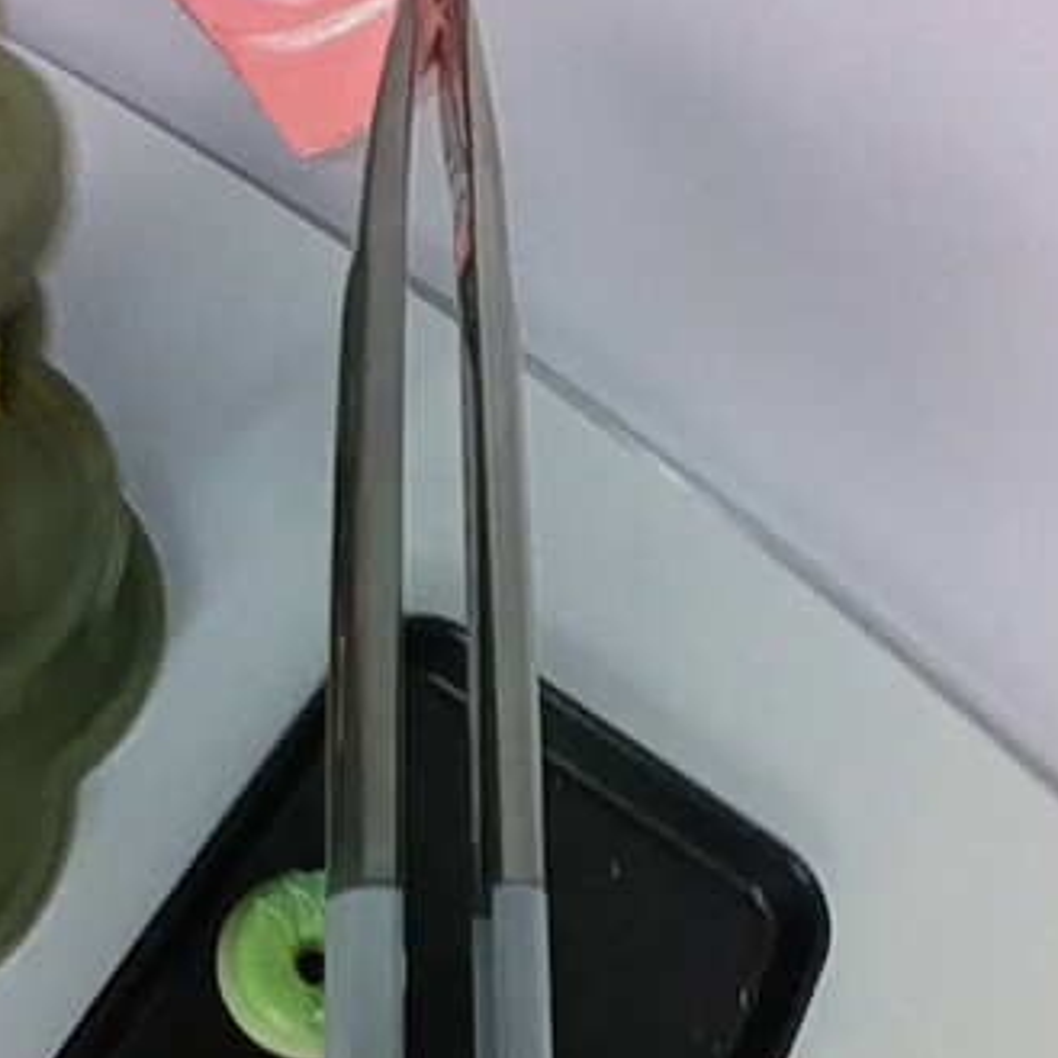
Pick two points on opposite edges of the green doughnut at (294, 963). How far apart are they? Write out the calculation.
Actual size ≈ 6.3 cm
Edge pixels: (271, 879), (271, 1056)
Size in the image = 1056 - 879 = 177 px
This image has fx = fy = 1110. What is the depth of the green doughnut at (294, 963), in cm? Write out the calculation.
Distance = focal length * actual size / size in the image = 1110 * 6.3 / 177 = 39.5 cm
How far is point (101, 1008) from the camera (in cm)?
35.5
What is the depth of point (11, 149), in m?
0.196
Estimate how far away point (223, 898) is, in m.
0.406
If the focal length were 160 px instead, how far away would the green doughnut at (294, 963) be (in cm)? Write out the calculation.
Distance = focal length * actual size / size in the image = 160 * 6.3 / 177 = 5.7 cm
